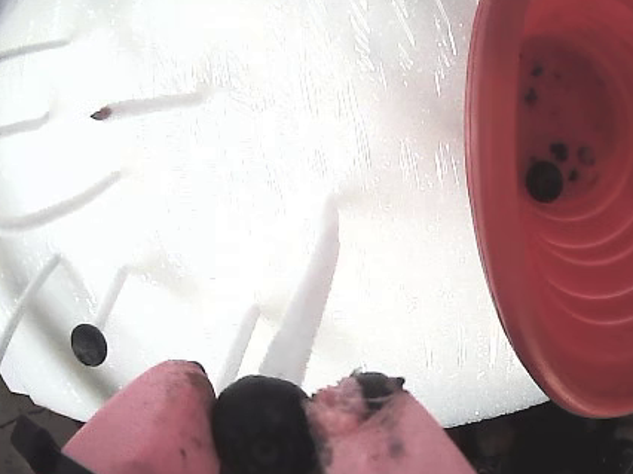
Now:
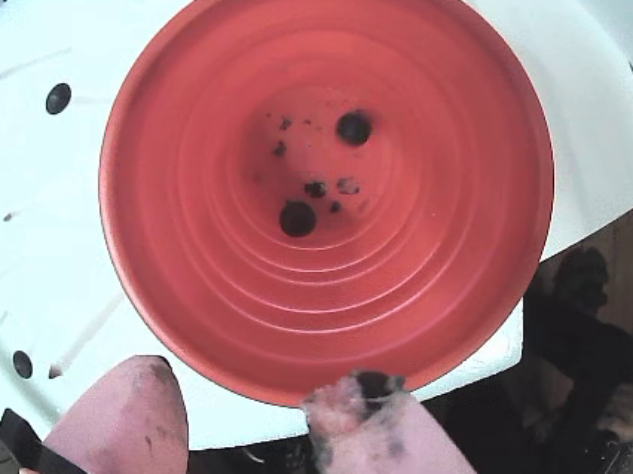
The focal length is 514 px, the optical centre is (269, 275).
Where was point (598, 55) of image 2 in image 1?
out of view
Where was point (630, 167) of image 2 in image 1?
out of view
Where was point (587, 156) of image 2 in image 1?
out of view
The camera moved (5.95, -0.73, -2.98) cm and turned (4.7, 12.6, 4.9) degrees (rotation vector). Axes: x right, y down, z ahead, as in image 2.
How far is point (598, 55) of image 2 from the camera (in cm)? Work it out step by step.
Same point in image 1: out of view, so can't triangulate
Depth ~ 14.2 cm
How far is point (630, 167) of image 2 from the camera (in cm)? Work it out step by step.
Same point in image 1: out of view, so can't triangulate
Depth ~ 14.2 cm
